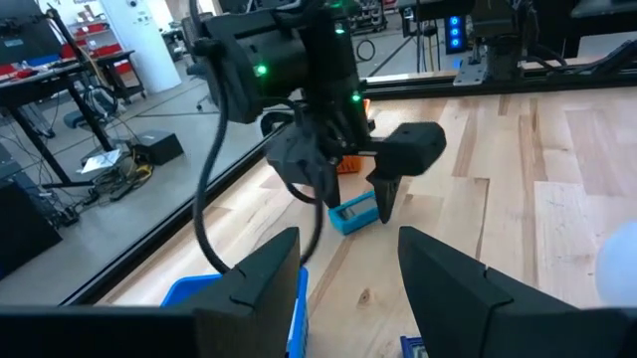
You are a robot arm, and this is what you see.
Tell me the distance between the camera and pixel <407, 18>.
[A] 20.3 inches
[B] 39.0 inches
=> B
What's the distance to pixel <548, 67> from the camera position?
[A] 11.1 inches
[B] 21.6 inches
[C] 5.7 inches
=> B
I need to know: is pixel <261, 270> over 1.5 inches from the camera?
[A] No
[B] Yes
=> B
quick check: pixel <26, 46> or pixel <580, 80> closer to cam?
[A] pixel <26, 46>
[B] pixel <580, 80>
=> B
